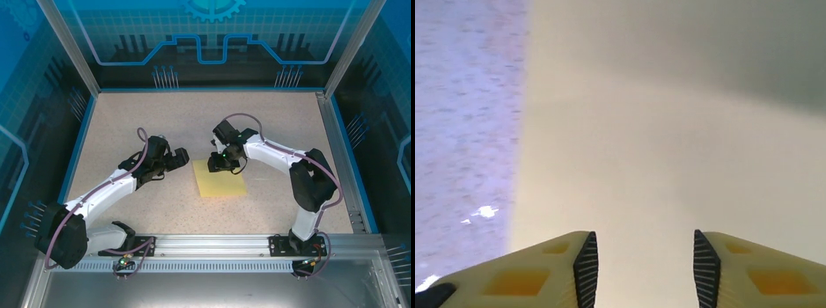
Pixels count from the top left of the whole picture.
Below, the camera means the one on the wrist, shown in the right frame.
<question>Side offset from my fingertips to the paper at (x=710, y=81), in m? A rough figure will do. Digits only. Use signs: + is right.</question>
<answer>0.03</answer>
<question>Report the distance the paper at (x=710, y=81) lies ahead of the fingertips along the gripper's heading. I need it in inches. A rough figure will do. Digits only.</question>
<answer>3</answer>
